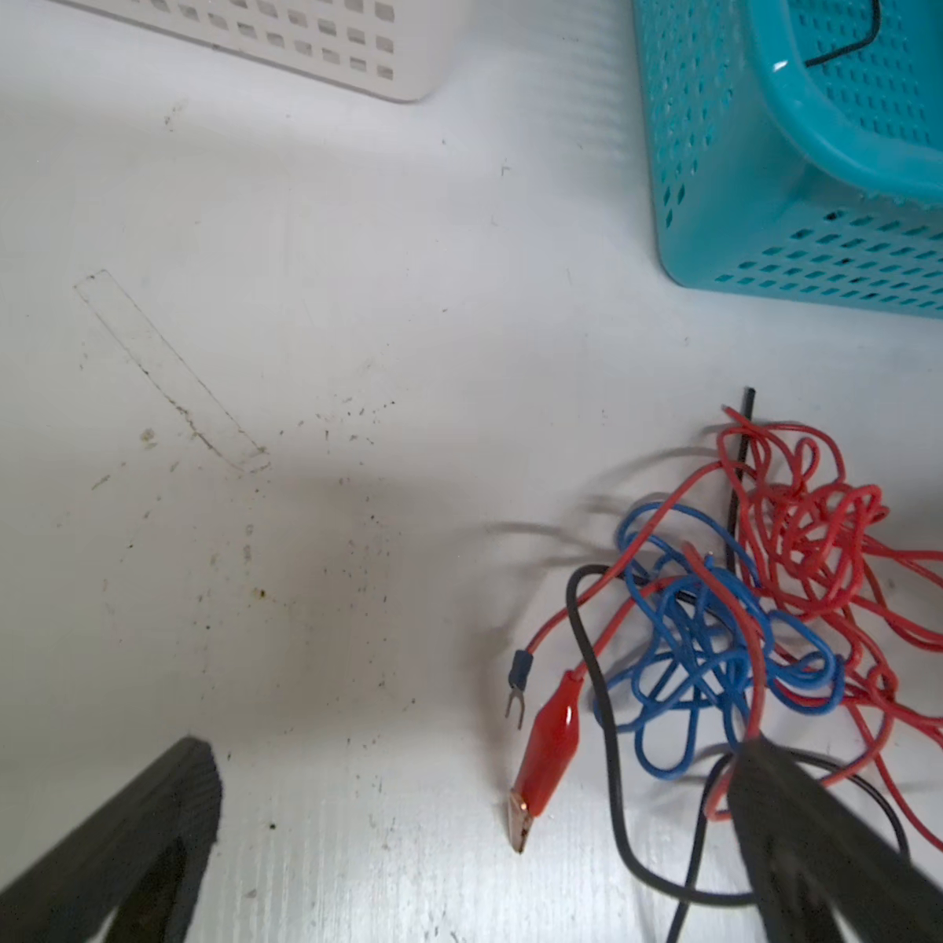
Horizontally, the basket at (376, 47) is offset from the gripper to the left.
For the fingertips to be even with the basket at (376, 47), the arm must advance 0.180 m.
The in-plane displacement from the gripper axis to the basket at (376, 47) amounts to 0.038 m left and 0.131 m up.
